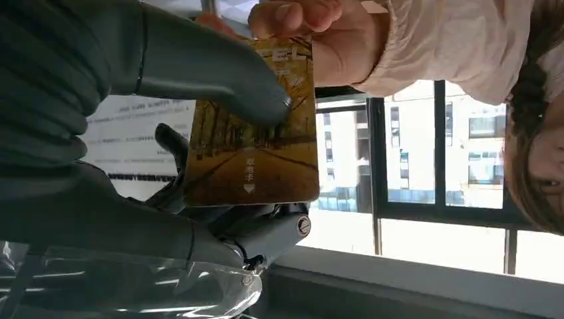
distance from camera to pixel column 499, row 201, in centimetres?

290

What margin of depth does pixel column 475, row 199 have over pixel column 543, row 21, in centimetres?

251

How far is pixel column 513, row 249 from where the picture was taken, in centimetres?

302

How much distance separates the camera from pixel column 465, row 292, in centimetres?

272

From this vantage point, how far off is pixel column 384, row 155, in centimetres?

332

Estimate the distance that separates pixel column 384, row 155 and pixel column 465, row 292. In centimetres, please.

156

Please determine how far apart pixel column 543, row 21 and pixel column 425, row 213 are. In centimetres, please.

302

